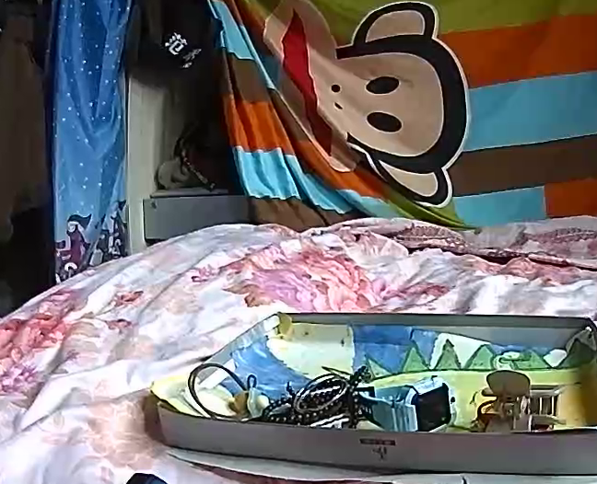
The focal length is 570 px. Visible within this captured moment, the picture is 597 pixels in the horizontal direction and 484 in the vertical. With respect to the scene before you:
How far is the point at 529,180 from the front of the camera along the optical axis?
1.678 meters

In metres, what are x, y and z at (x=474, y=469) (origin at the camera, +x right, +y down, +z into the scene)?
(0.112, 0.148, 0.335)

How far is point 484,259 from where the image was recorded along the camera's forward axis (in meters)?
1.299

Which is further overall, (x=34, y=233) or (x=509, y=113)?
(x=509, y=113)

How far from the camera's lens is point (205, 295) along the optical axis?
685 mm

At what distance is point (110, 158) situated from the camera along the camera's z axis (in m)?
1.461

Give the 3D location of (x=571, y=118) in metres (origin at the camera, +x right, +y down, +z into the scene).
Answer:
(0.843, -0.417, 1.621)

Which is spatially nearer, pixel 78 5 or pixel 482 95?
pixel 78 5

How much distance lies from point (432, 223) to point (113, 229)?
3.098 ft

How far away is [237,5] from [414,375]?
154.6 centimetres

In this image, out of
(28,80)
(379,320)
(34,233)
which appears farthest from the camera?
(34,233)

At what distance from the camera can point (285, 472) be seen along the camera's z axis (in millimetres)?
377

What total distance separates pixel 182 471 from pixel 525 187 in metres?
1.554

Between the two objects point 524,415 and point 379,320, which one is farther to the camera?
point 379,320

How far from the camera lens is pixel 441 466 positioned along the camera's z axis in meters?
0.343

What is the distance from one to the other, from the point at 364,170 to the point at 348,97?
0.266 meters

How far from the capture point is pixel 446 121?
1.739 meters

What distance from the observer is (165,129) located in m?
1.835

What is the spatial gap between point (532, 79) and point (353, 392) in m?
1.548

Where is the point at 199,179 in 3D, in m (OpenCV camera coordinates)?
(-0.310, -0.195, 1.740)

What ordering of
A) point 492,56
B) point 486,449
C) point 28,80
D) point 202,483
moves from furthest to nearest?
point 492,56, point 28,80, point 202,483, point 486,449

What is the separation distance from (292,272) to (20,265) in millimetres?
978

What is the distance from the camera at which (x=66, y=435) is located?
15.51 inches
